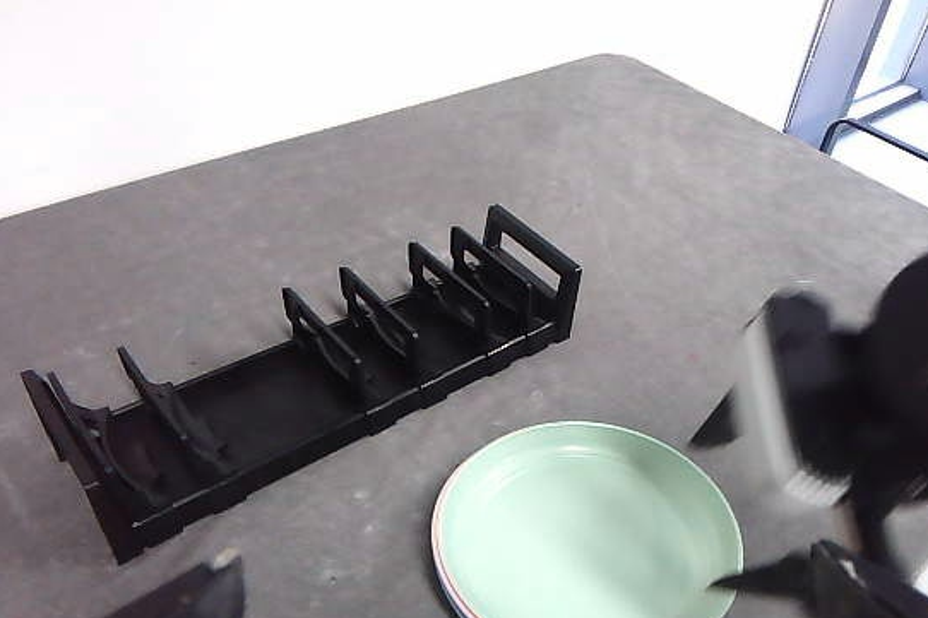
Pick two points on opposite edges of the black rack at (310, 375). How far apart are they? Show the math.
Actual size ~ 40.1 cm
Edges: (72, 468), (537, 233)
Size in pixels = sqrt((537 - 72)**2 + (468 - 233)**2) = 521 px
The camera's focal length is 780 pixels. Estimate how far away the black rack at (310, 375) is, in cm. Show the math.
Depth = focal length * actual size / size in pixels = 780 * 40.1 / 521 = 60.0 cm
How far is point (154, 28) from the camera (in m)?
0.752
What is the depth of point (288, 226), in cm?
79.2
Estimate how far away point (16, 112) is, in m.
0.712
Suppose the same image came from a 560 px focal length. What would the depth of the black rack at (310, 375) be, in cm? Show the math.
Depth = focal length * actual size / size in pixels = 560 * 40.1 / 521 = 43.1 cm
